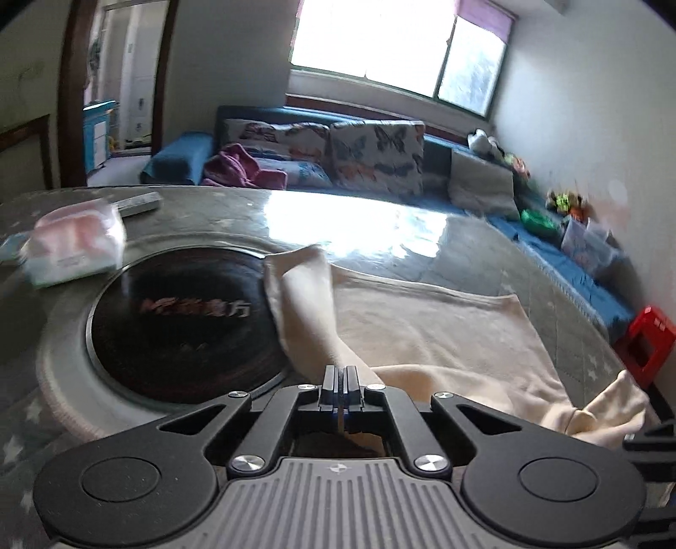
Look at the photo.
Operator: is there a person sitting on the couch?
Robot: no, nobody is sitting on the couch.
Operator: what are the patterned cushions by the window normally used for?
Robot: leaning back on comfortably
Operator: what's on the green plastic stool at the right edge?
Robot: the plastic stool at the right edge is actually red, not green, and nothing can be seen on it.
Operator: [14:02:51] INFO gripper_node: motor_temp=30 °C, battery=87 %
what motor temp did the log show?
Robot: the log showed a motor temp of 30 °C.
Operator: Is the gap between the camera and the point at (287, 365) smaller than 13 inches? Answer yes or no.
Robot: yes
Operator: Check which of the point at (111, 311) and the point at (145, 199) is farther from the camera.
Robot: point at (145, 199)
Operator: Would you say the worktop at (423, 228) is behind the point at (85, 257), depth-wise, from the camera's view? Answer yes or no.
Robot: yes
